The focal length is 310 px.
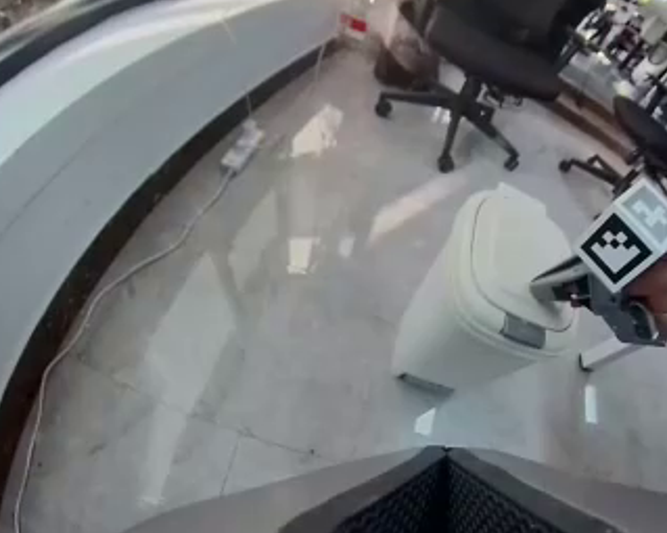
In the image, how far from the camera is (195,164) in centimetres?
95.2

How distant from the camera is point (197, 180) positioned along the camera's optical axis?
36.35 inches

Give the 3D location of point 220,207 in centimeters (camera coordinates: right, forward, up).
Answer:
(-30.7, 88.2, 15.7)

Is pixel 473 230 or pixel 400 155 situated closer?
pixel 473 230

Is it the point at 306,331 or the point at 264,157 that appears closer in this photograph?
the point at 306,331

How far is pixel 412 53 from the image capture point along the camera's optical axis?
51.33 inches

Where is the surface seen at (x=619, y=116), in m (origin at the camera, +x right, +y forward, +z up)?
(1.221, 0.973, 0.745)

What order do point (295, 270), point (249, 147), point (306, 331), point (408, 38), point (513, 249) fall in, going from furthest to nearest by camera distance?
point (408, 38) → point (249, 147) → point (295, 270) → point (306, 331) → point (513, 249)

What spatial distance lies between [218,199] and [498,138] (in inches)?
42.76

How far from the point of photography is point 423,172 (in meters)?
1.09

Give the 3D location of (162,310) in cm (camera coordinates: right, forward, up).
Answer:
(-38.8, 71.3, -9.1)

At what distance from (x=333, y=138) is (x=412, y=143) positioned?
313 millimetres

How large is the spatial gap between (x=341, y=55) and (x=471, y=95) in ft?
2.53

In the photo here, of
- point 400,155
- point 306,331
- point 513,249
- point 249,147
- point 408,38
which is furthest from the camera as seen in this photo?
point 408,38

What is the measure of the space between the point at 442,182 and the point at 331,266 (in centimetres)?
55.4

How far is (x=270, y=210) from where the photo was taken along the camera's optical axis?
899 mm

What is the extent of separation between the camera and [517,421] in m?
0.63

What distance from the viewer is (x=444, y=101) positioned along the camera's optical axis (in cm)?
118.4

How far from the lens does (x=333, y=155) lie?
1061 millimetres

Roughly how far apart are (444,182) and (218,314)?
0.84 meters

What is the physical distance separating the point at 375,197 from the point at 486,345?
27.25 inches

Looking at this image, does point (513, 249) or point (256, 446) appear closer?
point (513, 249)

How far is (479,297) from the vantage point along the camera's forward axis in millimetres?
362
